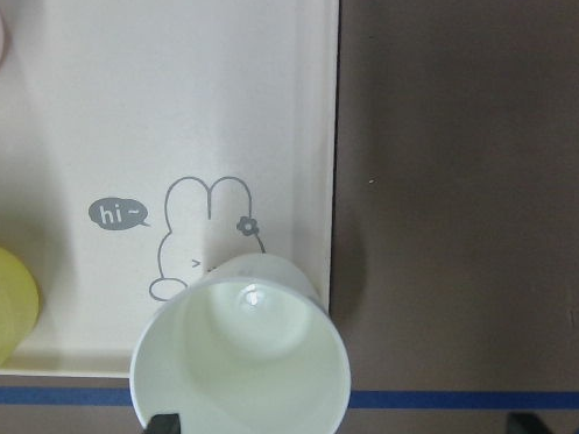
depth from camera for the surface at (55, 257)
Roughly is fine.
269 mm

How much distance separates the camera from the surface at (110, 379)? Roughly is fine.
281 mm

Distance between the surface at (463, 406) and the surface at (419, 370) please
Roughly is fine.
31 mm

Taking 400 mm as the threshold, is the surface at (141, 327) beyond it from the camera?
No

How far into the scene is the surface at (344, 177), counting from the camera? Roughly is fine.
260 mm

Distance of the surface at (231, 196) from the lens? Roughly is fine.
262 mm

